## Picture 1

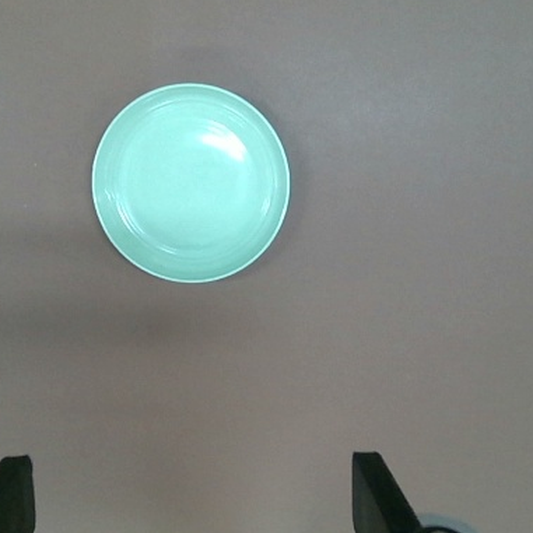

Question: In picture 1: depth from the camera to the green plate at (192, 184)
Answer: The green plate at (192, 184) is at a depth of 0.562 m.

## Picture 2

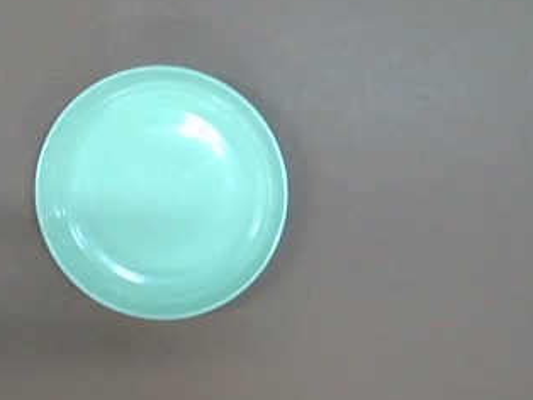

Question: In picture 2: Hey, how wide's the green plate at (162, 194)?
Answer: Measured across, the green plate at (162, 194) comes to 0.200 m.

